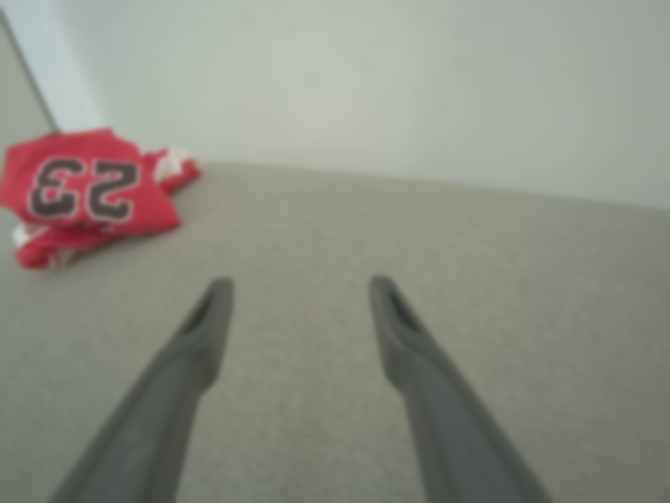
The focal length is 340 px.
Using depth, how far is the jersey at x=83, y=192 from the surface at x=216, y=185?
roughly 6.9 inches

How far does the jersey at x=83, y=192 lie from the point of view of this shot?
Approximately 12.1 inches.

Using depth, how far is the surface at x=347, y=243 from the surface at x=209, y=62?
It comes to 24.6 inches.

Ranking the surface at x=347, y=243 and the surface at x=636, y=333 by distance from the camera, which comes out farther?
My answer is the surface at x=347, y=243.

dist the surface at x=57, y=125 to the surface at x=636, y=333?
I get 52.0 inches.

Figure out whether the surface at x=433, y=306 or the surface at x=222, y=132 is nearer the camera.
That's the surface at x=433, y=306.

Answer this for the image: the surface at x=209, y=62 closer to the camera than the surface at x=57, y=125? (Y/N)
Y

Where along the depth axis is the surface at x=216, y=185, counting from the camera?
I'd estimate 18.2 inches.

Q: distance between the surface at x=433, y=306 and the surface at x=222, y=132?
Just about 28.2 inches.

